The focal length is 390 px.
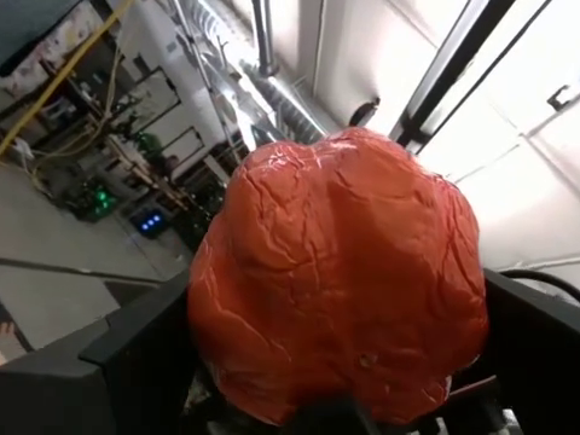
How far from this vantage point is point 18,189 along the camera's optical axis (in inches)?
141.15

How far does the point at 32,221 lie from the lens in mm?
3315

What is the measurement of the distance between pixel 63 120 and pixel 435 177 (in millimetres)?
5030

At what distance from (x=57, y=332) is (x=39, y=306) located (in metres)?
0.220

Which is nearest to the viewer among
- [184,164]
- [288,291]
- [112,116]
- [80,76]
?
[288,291]

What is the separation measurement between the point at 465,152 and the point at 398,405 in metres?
3.544

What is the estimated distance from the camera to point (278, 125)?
5.153 meters

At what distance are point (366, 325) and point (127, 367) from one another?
0.049 metres

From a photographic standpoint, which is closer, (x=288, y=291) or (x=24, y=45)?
(x=288, y=291)

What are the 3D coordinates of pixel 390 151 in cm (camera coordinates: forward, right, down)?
(9.0, 2.3, -1.5)

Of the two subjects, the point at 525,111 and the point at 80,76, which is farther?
the point at 80,76

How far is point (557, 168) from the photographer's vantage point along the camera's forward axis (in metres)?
2.606

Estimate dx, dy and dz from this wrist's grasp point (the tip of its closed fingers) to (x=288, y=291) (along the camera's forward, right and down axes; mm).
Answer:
(-26, -13, -4)

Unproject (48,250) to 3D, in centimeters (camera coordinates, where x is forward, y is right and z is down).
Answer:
(320.3, -196.6, 27.2)

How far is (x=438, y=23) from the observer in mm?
2499

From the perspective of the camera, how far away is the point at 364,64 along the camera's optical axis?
337.5 centimetres

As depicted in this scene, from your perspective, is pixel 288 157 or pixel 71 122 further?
pixel 71 122

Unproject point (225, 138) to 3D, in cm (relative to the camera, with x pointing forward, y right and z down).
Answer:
(569.6, -93.4, -114.5)

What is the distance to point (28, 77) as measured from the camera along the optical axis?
13.932ft

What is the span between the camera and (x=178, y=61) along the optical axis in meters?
5.245

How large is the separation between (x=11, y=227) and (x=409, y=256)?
11.798 ft

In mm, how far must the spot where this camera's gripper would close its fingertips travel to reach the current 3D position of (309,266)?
29

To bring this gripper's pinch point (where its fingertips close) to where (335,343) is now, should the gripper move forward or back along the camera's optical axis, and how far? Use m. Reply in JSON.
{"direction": "back", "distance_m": 0.023}

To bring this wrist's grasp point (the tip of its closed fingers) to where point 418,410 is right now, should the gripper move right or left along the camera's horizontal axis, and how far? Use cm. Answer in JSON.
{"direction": "right", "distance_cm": 1.9}

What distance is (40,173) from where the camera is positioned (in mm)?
4169

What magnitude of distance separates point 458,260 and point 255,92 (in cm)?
521.1

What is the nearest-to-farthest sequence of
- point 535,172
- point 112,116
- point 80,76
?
1. point 535,172
2. point 80,76
3. point 112,116
